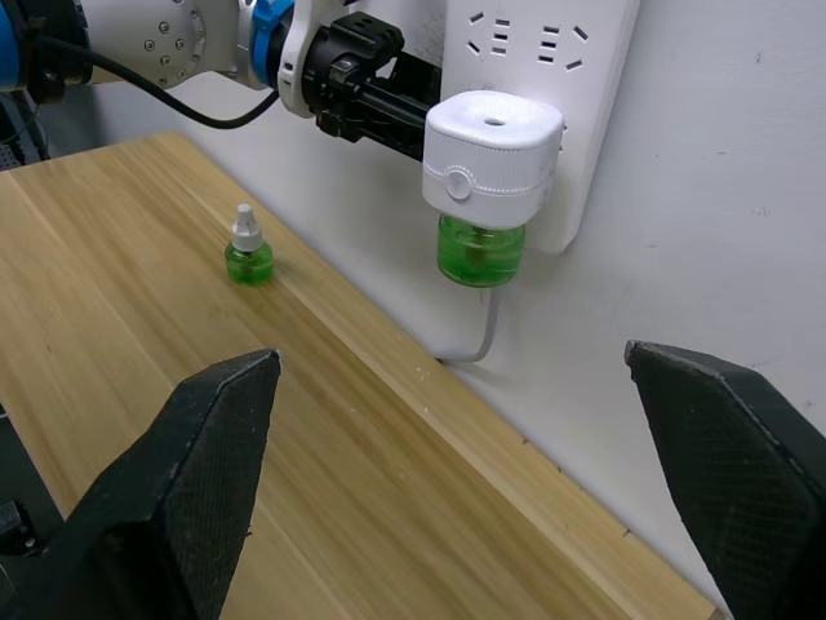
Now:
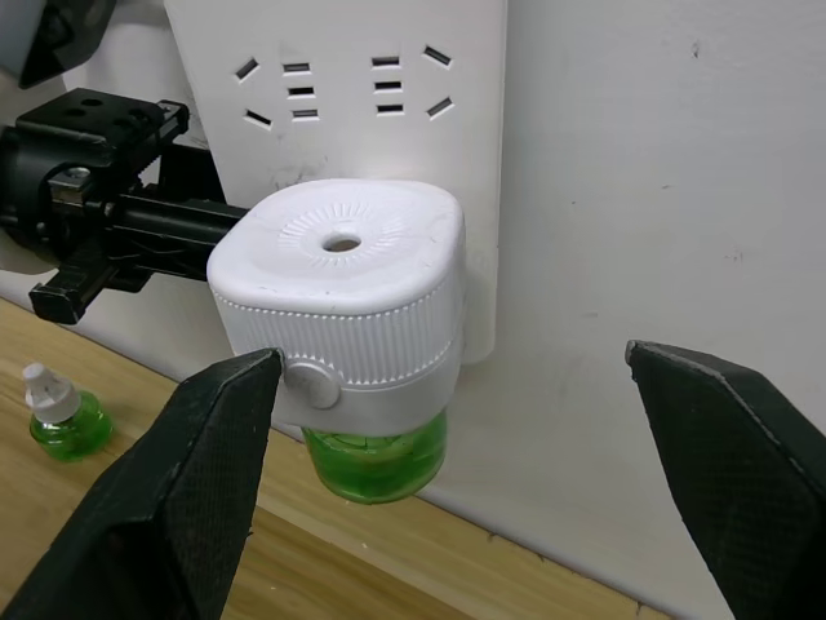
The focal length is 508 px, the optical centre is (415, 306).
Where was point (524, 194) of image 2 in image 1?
[621, 142]
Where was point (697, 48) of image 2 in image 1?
[759, 57]
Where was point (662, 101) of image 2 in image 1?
[733, 89]
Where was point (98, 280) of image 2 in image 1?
[339, 121]
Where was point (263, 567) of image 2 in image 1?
[350, 395]
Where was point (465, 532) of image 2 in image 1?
[505, 430]
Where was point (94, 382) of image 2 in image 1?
[267, 241]
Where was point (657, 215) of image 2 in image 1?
[713, 175]
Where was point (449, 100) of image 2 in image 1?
[580, 62]
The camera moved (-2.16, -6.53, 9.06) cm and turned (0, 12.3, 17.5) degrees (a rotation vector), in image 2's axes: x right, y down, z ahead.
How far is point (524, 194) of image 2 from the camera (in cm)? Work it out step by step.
Same point in image 1: (621, 142)
Lens distortion: small
Corrected for the turn = (621, 142) rotated by (0, -12.3, -17.5) degrees = (450, 114)
Parallax in y = 114 - 194 = -80 px
Pixels from centre = 114 - 306 = -192 px
Depth = (focal length · move down - pixels from centre · move ahead) / parallax = (508 · (-6.53) - (-192) · 9.06) / (-80) = (-3317.24 - (-1739.52)) / (-80) = -1577.72 / (-80) = 19.7 cm
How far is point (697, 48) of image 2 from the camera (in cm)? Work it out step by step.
Same point in image 1: (759, 57)
Lens distortion: small
Corrected for the turn = (759, 57) rotated by (0, -12.3, -17.5) degrees = (541, 13)
Parallax in x = 541 - 697 = -156 px
Pixels from centre = 541 - 415 = 126 px
Depth = (focal length · move right - pixels from centre · move ahead) / parallax = (508 · (-2.16) - 126 · 9.06) / (-156) = (-1097.28 - 1141.56) / (-156) = -2238.84 / (-156) = 14.4 cm
